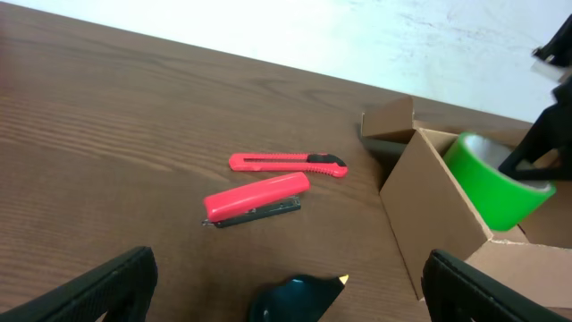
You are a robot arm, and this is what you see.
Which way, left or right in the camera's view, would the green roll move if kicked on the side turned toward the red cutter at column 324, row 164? right
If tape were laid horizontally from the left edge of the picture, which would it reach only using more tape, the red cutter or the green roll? the green roll
